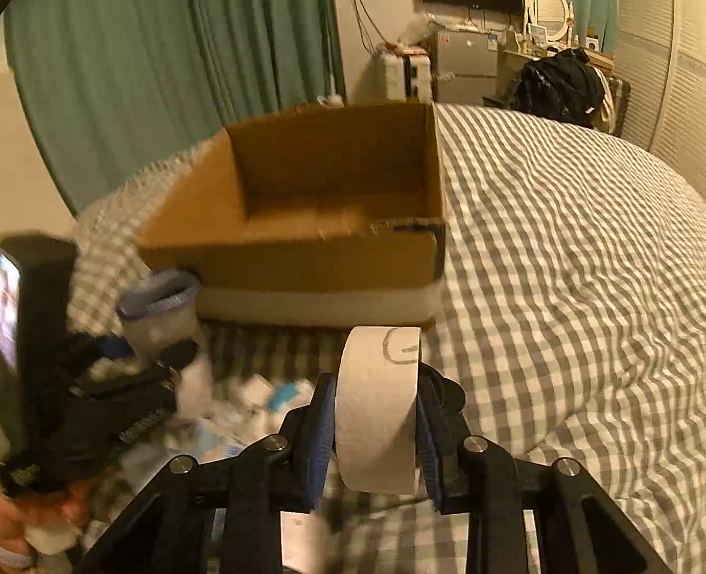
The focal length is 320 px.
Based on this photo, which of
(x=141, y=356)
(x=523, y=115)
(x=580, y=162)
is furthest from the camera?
(x=523, y=115)

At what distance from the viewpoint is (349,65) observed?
5.776ft

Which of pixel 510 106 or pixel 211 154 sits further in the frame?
pixel 510 106

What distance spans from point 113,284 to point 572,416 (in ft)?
1.343

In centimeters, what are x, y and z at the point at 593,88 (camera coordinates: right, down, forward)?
(98.2, -86.7, 83.6)

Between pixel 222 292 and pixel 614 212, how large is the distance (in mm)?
450

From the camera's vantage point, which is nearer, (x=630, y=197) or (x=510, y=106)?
(x=630, y=197)

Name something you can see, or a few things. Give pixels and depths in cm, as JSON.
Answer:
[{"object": "tape roll", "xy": [378, 409], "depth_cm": 10.3}]

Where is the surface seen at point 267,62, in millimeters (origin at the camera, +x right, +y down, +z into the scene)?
(-608, -1543, 1716)

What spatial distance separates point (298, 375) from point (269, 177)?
22.2cm

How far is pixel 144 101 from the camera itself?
3.341ft

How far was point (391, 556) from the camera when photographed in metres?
0.119

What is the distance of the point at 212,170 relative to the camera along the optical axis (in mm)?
270

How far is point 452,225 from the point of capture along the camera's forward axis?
0.301m

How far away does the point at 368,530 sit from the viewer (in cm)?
15.2

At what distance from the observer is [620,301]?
21.3cm

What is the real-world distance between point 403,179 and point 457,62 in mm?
1747

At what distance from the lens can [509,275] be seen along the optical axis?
25.1 cm
